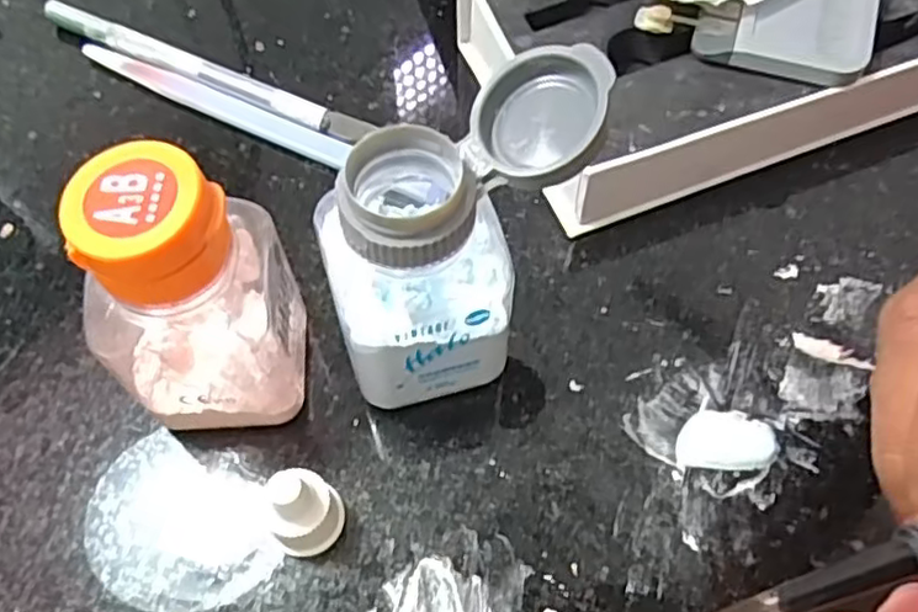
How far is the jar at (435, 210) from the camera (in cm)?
18.0
